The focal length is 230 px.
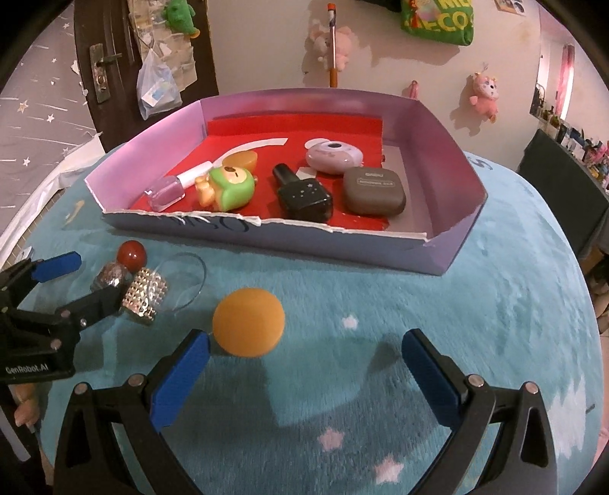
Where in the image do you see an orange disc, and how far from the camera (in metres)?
[243,160], 0.209 metres

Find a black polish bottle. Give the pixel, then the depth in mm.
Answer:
(304, 193), 161 mm

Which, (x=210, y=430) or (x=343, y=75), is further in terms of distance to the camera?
(x=343, y=75)

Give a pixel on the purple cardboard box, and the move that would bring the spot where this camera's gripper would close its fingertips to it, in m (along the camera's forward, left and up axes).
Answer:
(267, 232), offset (0.002, 0.022, 0.054)

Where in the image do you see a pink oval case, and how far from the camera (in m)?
(332,156), 0.191 m

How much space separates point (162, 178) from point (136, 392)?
0.693 ft

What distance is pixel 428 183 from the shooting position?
0.601ft

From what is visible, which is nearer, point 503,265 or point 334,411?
point 334,411

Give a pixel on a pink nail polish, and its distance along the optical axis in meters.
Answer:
(168, 190), 0.183 meters

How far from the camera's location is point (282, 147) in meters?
0.26

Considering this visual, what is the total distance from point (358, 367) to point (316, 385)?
0.076ft

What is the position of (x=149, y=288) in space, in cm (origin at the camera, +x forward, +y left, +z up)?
(12.0, 9.6, -1.5)

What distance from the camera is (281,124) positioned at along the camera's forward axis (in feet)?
0.90

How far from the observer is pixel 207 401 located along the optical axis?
3.88 inches

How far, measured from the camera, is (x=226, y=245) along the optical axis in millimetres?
163

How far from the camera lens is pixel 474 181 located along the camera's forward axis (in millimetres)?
96

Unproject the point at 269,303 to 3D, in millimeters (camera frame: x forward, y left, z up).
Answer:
(115, 18, -20)

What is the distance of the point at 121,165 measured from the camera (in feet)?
0.58

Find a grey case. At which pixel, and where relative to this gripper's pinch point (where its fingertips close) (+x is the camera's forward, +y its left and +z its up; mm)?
(375, 188), offset (34, -52, 94)

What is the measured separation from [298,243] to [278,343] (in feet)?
0.19

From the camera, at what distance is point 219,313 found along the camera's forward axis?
0.11 meters

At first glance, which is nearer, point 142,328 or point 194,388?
point 194,388

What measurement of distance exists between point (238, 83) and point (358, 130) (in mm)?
1194
